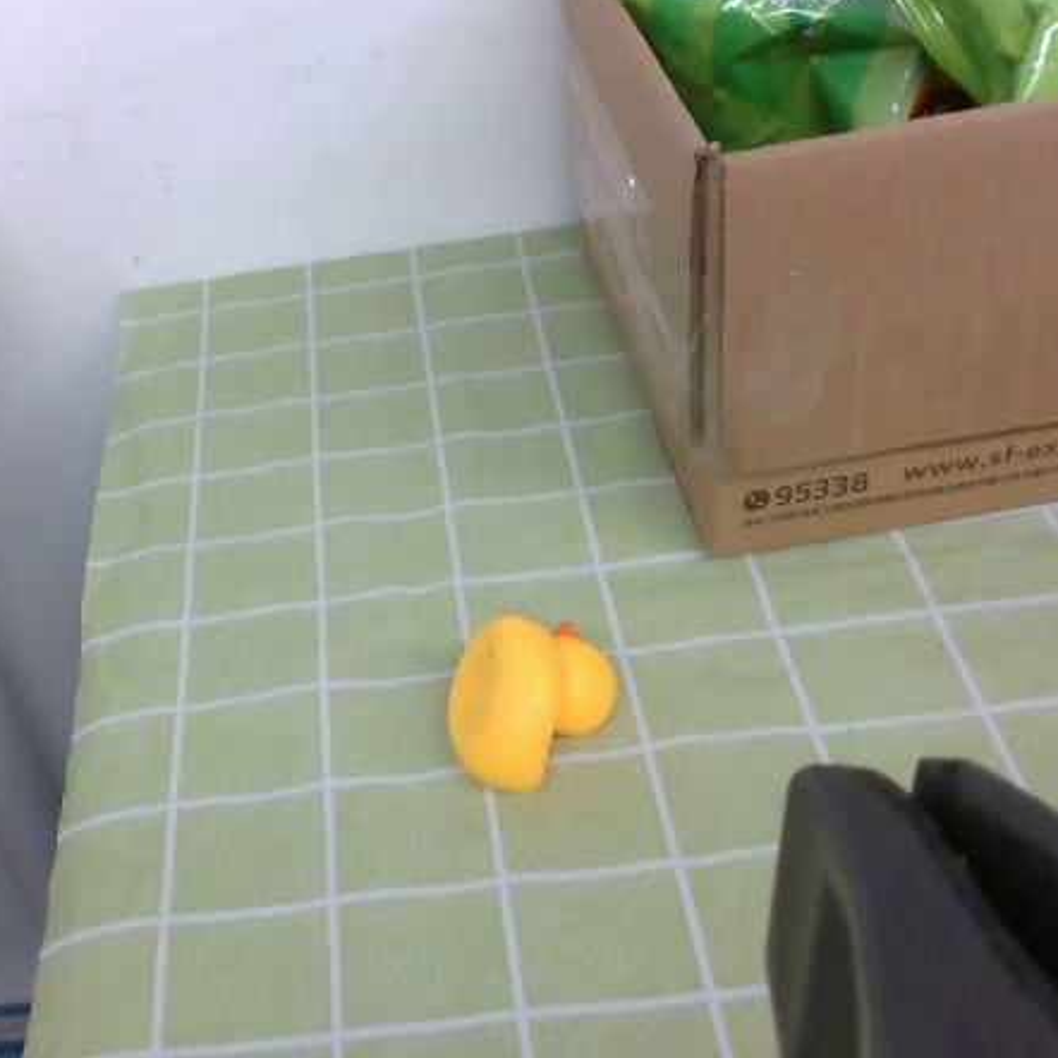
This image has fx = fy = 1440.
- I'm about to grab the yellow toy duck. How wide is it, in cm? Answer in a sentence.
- The width of the yellow toy duck is 5.3 centimeters.
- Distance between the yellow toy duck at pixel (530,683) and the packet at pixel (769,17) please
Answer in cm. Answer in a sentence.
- The yellow toy duck at pixel (530,683) and the packet at pixel (769,17) sit about 22.9 centimeters from each other.
